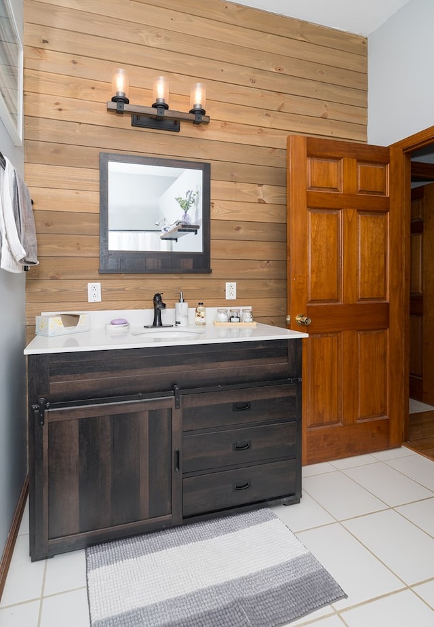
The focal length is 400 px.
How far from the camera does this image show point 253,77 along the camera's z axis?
2631mm

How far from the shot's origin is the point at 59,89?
2.21 metres

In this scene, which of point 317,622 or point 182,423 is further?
point 182,423

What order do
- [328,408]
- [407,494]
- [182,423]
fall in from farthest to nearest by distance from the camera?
[328,408], [407,494], [182,423]

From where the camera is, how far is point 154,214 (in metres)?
2.37

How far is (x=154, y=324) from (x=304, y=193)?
123 cm

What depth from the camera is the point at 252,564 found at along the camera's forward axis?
1.63 meters

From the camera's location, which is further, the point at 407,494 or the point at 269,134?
the point at 269,134

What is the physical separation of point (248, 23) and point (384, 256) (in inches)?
70.1

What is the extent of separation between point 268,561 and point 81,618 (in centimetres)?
73

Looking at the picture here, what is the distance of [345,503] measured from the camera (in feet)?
6.87

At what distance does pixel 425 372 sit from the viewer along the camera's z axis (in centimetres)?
388

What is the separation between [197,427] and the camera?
1.86 meters

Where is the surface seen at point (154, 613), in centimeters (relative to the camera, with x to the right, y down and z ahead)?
(-22, 105, 139)

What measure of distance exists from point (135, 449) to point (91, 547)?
1.51 ft

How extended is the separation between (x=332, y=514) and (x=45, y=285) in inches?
76.6

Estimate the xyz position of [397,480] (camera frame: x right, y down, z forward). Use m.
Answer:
(1.07, 0.98, 2.35)

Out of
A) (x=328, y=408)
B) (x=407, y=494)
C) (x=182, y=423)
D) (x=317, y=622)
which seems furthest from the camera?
(x=328, y=408)

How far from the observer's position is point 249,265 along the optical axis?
2.66 metres

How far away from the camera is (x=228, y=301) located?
2607 mm

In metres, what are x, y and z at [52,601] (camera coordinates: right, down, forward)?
(-0.60, 1.05, 1.45)

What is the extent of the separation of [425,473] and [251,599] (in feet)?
4.92
